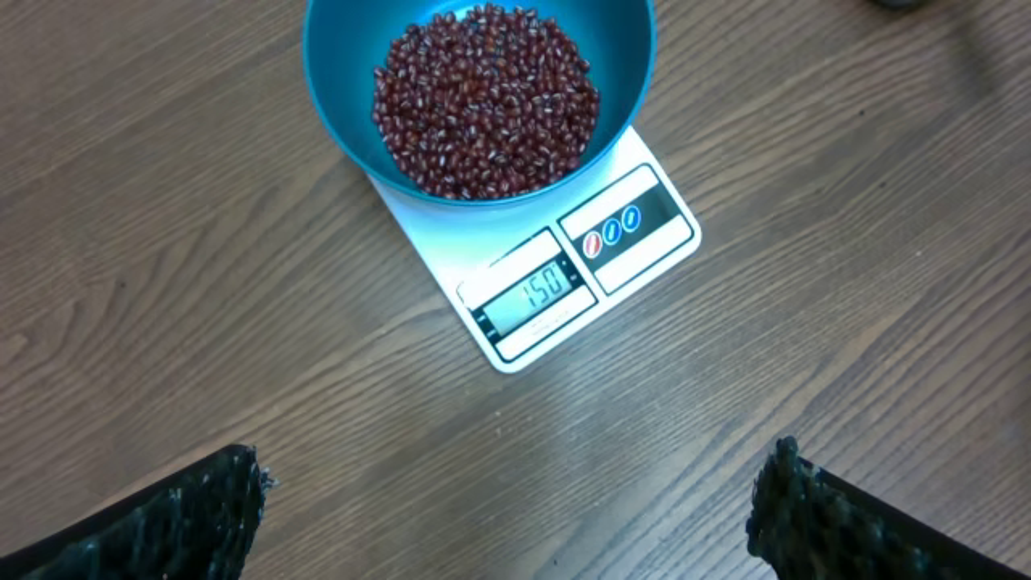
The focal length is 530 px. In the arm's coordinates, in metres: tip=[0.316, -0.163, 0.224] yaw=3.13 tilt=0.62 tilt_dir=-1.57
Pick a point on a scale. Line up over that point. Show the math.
Scale: at (646, 226)
Spot straight below the gripper: (519, 406)
Offset right in the picture ≈ 0.077 m
Offset up in the picture ≈ 0.109 m
Picture right, in the arm's axes = (cos(yaw), sin(yaw)) = (cos(3.13), sin(3.13)) = (-1.000, 0.012)
Picture up, in the arm's axes = (-sin(yaw), cos(yaw)) = (-0.012, -1.000)
Move = offset right × picture right + offset up × picture up = 0.077 × (-1.000, 0.012) + 0.109 × (-0.012, -1.000) = (-0.078, -0.108) m
Goal = tip + move = (0.316, -0.163) + (-0.078, -0.108) = (0.238, -0.271) m
Length of the move = √((-0.078)² + (-0.108)²) = 0.133 m
Already lined up (within 0.02 m)? 0.133 ≥ 0.02, so no
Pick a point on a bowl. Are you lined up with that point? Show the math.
Bowl: at (348, 137)
Spot straight below the gripper: (519, 406)
Offset right in the picture ≈ -0.085 m
Offset up in the picture ≈ 0.134 m
Picture right, in the arm's axes = (cos(yaw), sin(yaw)) = (cos(3.13), sin(3.13)) = (-1.000, 0.012)
Picture up, in the arm's axes = (-sin(yaw), cos(yaw)) = (-0.012, -1.000)
Move = offset right × picture right + offset up × picture up = -0.085 × (-1.000, 0.012) + 0.134 × (-0.012, -1.000) = (0.083, -0.135) m
Goal = tip + move = (0.316, -0.163) + (0.083, -0.135) = (0.399, -0.298) m
Length of the move = √(0.083² + (-0.135)²) = 0.158 m
Lined up (within 0.02 m)? 0.158 ≥ 0.02, so no
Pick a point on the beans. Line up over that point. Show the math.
Beans: at (482, 99)
Spot straight below the gripper: (519, 406)
Offset right in the picture ≈ -0.021 m
Offset up in the picture ≈ 0.171 m
Picture right, in the arm's axes = (cos(yaw), sin(yaw)) = (cos(3.13), sin(3.13)) = (-1.000, 0.012)
Picture up, in the arm's axes = (-sin(yaw), cos(yaw)) = (-0.012, -1.000)
Move = offset right × picture right + offset up × picture up = -0.021 × (-1.000, 0.012) + 0.171 × (-0.012, -1.000) = (0.019, -0.171) m
Goal = tip + move = (0.316, -0.163) + (0.019, -0.171) = (0.335, -0.334) m
Length of the move = √(0.019² + (-0.171)²) = 0.172 m
Already lined up (within 0.02 m)? 0.172 ≥ 0.02, so no
